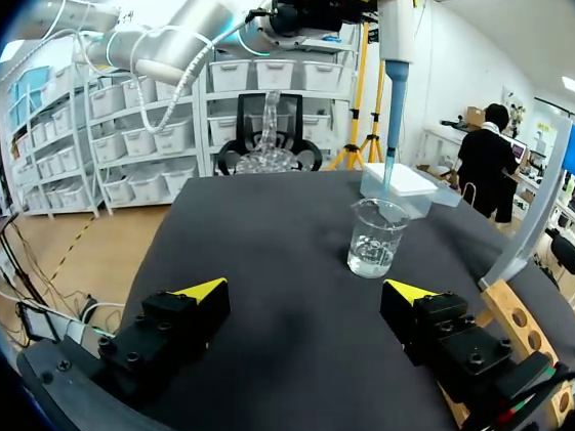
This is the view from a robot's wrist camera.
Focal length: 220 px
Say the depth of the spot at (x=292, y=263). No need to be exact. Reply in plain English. Close to 1 ft.
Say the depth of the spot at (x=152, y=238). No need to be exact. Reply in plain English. Close to 5 ft.
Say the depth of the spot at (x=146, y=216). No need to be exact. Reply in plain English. Close to 6 ft.
